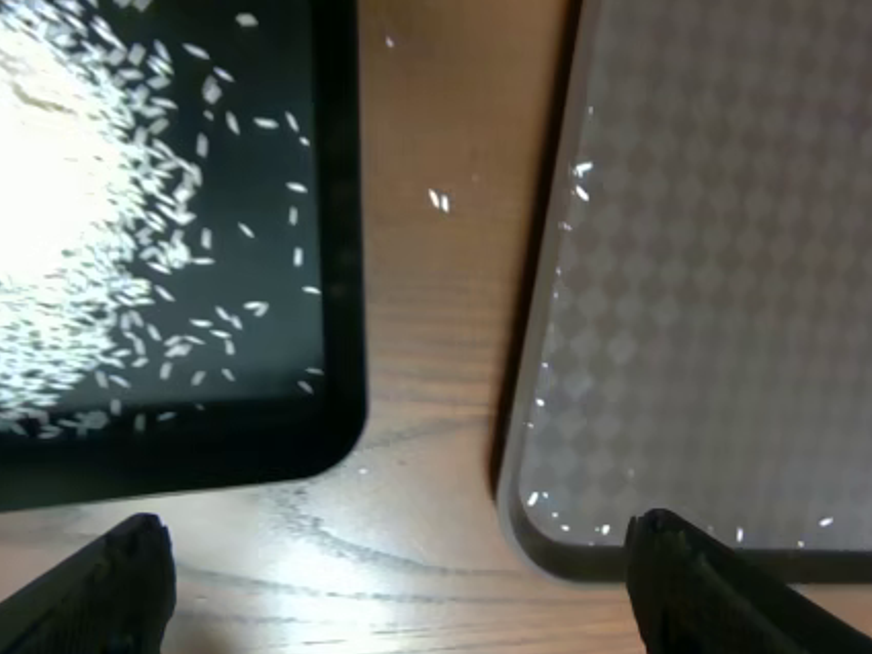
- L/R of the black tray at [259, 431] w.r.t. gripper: left
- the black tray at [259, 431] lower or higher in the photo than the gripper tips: higher
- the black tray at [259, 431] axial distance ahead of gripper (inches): 5.5
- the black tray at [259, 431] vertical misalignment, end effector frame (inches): 3.3 down
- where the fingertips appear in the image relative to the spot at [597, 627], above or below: above
